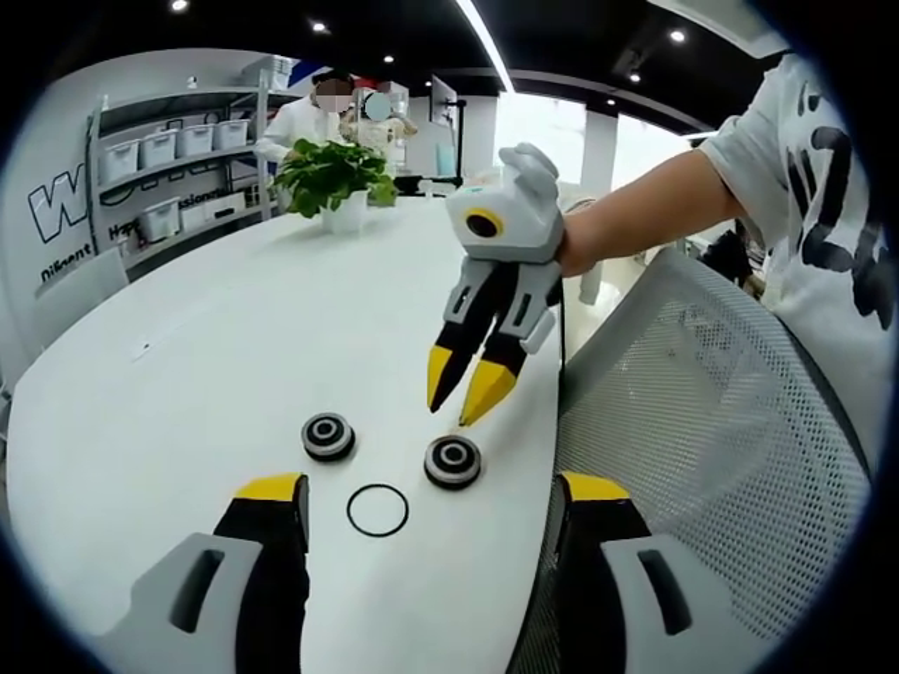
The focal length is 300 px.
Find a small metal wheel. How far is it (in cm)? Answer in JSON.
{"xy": [454, 457], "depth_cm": 21.0}
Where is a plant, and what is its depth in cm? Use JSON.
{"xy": [329, 172], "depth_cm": 66.9}
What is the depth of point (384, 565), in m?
0.150
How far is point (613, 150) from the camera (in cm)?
392.5
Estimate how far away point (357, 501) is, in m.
0.189
